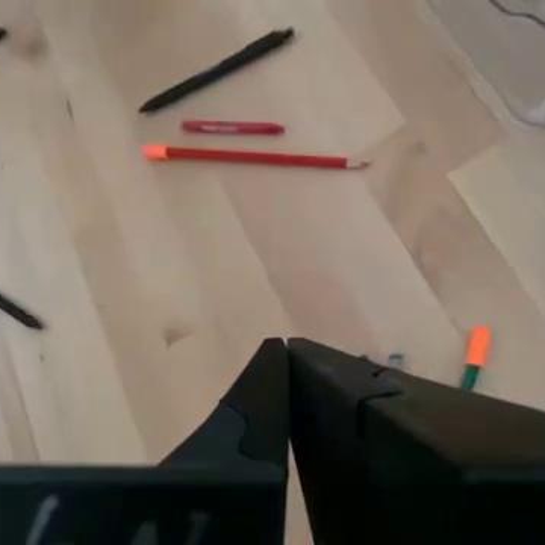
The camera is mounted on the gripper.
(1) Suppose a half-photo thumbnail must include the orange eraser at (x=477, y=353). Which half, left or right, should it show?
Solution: right
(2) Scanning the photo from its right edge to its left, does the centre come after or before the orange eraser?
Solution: after
